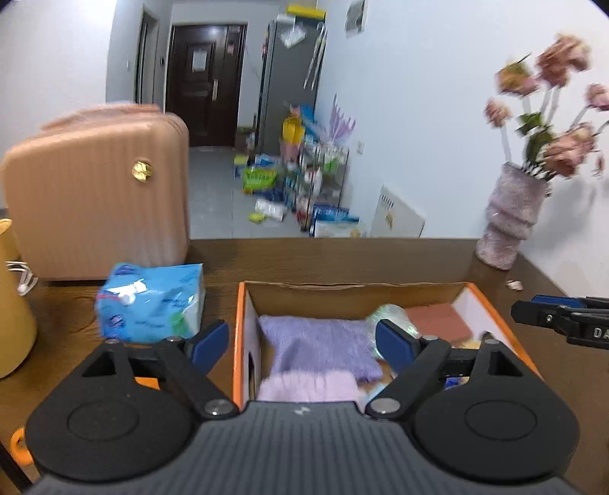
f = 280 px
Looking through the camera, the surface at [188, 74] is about 3.46 metres away.
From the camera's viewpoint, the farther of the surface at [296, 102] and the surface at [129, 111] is the surface at [296, 102].
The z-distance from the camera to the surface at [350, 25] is 1.66 metres.
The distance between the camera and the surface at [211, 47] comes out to 3.32 metres.
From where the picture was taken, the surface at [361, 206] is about 1.79 metres away.
